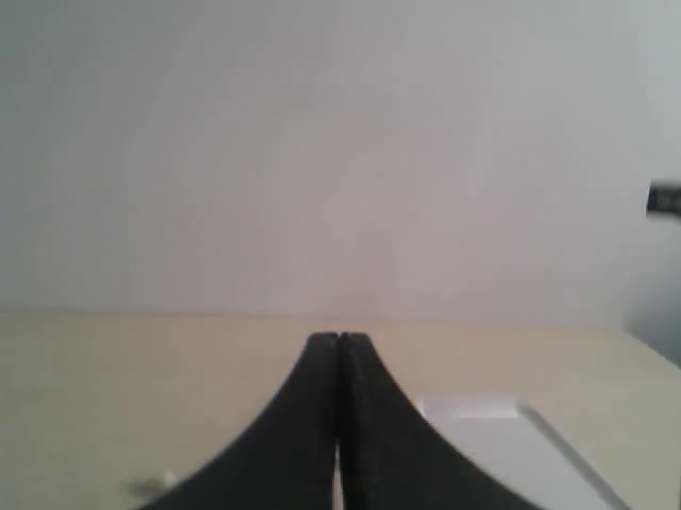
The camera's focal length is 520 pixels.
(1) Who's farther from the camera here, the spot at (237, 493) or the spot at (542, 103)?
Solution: the spot at (542, 103)
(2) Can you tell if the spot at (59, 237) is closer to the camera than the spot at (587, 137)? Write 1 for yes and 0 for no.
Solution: 1
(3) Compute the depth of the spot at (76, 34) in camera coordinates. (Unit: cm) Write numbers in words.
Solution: fifty centimetres
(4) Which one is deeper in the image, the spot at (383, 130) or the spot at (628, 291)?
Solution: the spot at (628, 291)
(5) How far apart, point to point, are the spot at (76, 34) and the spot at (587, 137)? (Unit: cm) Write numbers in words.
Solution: sixty-two centimetres
